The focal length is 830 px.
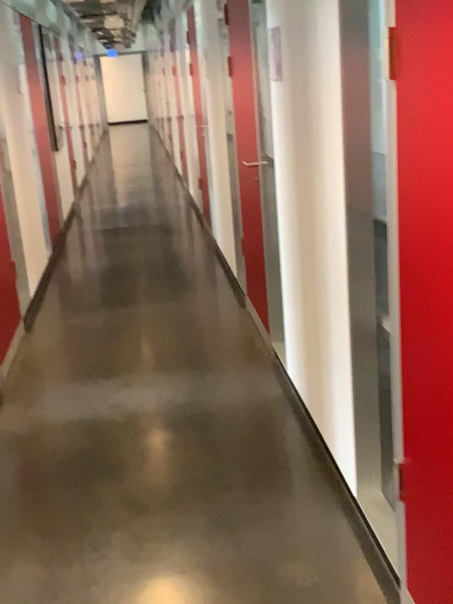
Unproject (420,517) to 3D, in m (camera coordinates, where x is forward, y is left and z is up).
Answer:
(2.20, -0.51, -0.57)

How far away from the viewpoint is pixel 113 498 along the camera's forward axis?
10.5ft

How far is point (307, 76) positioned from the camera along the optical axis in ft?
9.15

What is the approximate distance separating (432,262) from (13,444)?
247cm

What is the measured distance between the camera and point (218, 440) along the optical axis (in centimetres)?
368

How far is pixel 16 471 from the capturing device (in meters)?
3.49

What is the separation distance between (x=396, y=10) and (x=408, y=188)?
42cm

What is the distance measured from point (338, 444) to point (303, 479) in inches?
7.8

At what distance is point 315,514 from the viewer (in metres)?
3.00

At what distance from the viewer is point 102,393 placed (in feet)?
14.2

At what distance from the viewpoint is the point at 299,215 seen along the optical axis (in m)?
3.12

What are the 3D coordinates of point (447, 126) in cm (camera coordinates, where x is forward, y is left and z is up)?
(172, -45, 36)

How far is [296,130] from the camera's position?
9.80 ft

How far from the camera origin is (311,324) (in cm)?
328

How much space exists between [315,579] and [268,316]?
2.23m

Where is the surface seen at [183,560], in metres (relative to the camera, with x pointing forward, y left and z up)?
(2.76, 0.14, -0.86)
